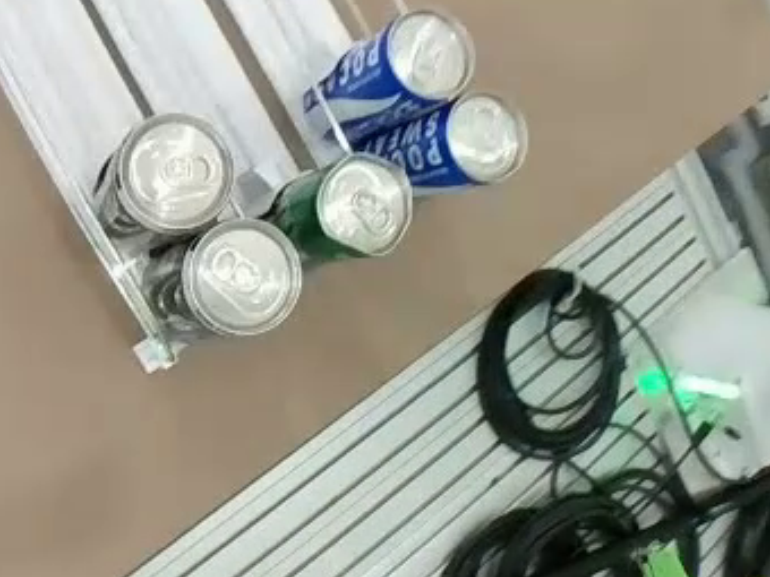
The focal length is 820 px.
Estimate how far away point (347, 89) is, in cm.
45.2
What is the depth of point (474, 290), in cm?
59.4
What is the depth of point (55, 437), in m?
0.46
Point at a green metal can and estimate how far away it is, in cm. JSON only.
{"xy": [347, 211], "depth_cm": 39.5}
